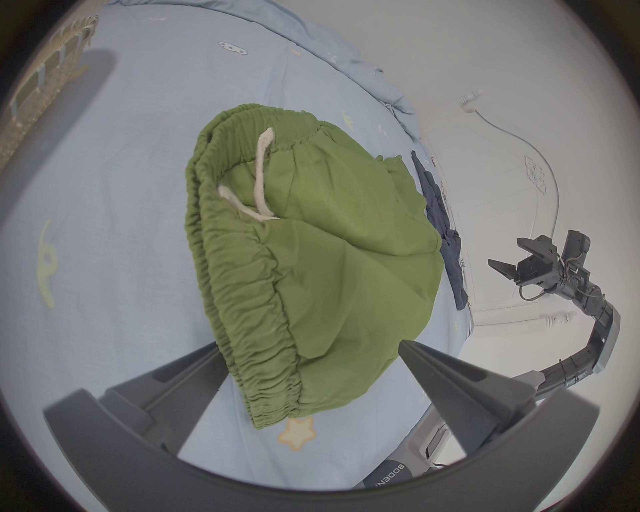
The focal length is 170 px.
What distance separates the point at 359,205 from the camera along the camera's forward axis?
0.498 feet

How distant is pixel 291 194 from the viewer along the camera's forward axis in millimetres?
115

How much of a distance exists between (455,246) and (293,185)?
626mm

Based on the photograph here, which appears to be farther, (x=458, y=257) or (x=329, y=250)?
(x=458, y=257)

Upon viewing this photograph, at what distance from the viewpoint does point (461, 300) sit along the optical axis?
52.9 centimetres

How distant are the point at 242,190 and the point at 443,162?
123.8 cm

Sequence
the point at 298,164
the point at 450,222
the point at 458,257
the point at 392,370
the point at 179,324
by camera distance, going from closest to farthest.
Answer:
1. the point at 179,324
2. the point at 298,164
3. the point at 392,370
4. the point at 458,257
5. the point at 450,222

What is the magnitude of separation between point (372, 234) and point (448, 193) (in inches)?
39.96

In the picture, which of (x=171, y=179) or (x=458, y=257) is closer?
(x=171, y=179)

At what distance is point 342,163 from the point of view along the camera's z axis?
148 mm

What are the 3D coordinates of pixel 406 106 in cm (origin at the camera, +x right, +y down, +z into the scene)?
(39.3, -68.5, 58.2)

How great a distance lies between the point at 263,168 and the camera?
102 mm

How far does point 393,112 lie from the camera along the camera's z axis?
597 millimetres

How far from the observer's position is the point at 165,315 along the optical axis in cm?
7.6

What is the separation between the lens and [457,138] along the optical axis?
76.3cm

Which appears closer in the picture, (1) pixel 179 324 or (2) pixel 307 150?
(1) pixel 179 324

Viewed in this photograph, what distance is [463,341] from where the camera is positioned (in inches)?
21.50

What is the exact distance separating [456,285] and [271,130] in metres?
0.660

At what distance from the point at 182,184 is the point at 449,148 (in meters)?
1.315

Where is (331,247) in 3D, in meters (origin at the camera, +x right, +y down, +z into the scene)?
(0.008, -0.006, 0.119)

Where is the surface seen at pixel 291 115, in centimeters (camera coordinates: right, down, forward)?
(-2.4, -11.6, 11.7)

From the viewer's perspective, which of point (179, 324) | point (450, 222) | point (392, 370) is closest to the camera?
point (179, 324)
